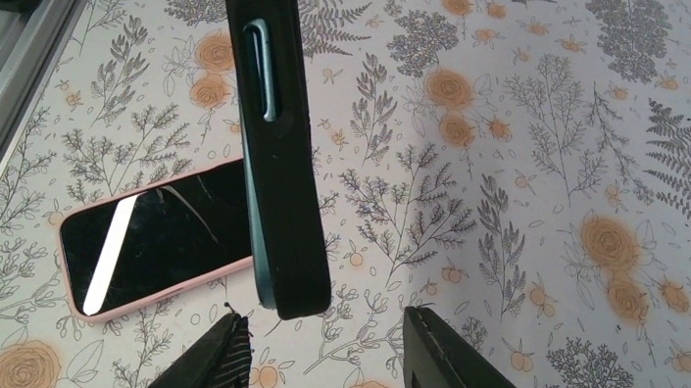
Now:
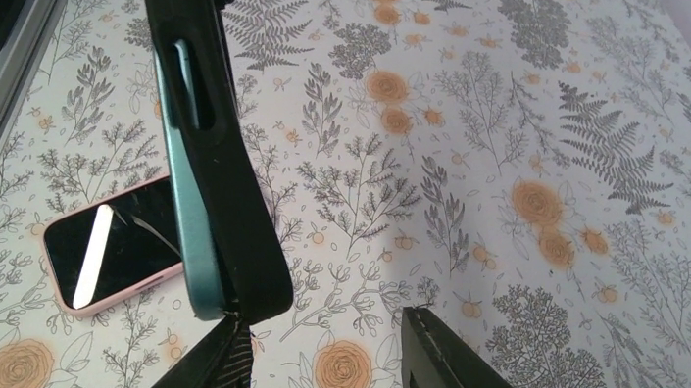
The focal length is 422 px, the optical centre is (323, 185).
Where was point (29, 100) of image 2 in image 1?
[58, 71]
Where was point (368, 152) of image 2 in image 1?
[421, 164]
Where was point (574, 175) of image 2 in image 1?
[657, 214]
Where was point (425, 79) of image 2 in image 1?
[494, 84]
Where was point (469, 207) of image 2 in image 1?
[530, 240]
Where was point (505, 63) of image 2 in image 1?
[588, 71]
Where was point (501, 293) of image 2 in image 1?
[557, 346]
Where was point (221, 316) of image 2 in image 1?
on the gripper
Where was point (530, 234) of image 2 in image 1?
[598, 280]
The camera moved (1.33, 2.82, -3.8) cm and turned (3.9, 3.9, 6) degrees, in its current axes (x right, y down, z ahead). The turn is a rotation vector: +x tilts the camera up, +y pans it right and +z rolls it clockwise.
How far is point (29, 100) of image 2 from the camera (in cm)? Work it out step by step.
Same point in image 1: (58, 71)
Lens distortion: small
With the camera's turn undone = (58, 71) rotated by (-3.9, -3.9, -6) degrees = (11, 127)
Parallax in y = 127 − 100 = 27 px
Pixels from centre = 127 − 185 = -58 px
Depth = (focal length × move down − pixels from centre × move ahead) / parallax = (422 × 2.82 − (-58) × (-3.8)) / 27 = (1190.04 − 220.4) / 27 = 969.64 / 27 = 35.9 cm
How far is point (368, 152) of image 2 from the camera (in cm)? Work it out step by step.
Same point in image 1: (421, 164)
Lens distortion: small
With the camera's turn undone = (421, 164) rotated by (-3.9, -3.9, -6) degrees = (390, 184)
Parallax in y = 184 − 152 = 32 px
Pixels from centre = 184 − 185 = -1 px
Depth = (focal length × move down − pixels from centre × move ahead) / parallax = (422 × 2.82 − (-1) × (-3.8)) / 32 = (1190.04 − 3.8) / 32 = 1186.24 / 32 = 37.1 cm
